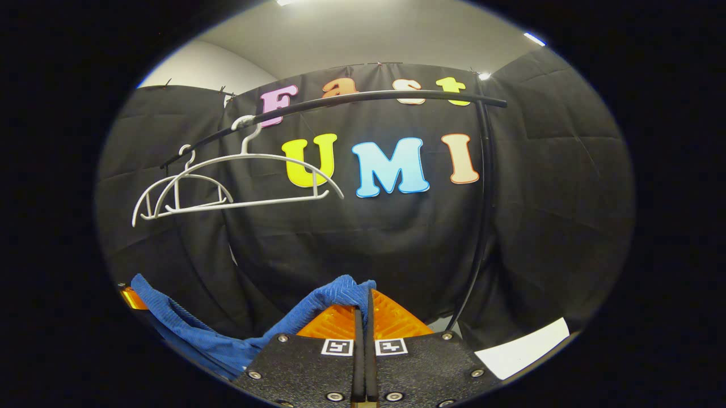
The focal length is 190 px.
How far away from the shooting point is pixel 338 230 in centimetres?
85.8

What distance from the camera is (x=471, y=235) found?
85.3 centimetres

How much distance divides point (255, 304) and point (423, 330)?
1217 mm

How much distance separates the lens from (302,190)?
89.8 cm

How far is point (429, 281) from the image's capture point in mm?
888

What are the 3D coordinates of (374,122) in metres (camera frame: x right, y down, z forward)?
(0.051, -0.501, 0.840)

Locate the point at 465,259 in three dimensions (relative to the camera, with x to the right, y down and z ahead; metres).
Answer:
(0.564, 0.326, 0.874)

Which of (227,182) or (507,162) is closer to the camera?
(507,162)

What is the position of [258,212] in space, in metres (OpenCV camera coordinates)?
(-0.575, 0.026, 0.872)

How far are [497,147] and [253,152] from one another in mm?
1394

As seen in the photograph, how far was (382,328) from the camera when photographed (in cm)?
8.2

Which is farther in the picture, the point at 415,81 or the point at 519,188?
the point at 415,81

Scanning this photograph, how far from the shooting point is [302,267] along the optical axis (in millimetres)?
864

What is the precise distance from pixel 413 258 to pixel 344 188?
0.518m

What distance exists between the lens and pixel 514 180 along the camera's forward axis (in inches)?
26.33

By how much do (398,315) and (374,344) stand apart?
3.5 centimetres

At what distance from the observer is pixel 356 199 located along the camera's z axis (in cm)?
85.8

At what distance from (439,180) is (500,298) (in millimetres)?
868

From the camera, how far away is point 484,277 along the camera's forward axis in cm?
86.7

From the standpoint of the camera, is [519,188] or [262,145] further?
[262,145]

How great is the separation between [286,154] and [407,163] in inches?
25.64
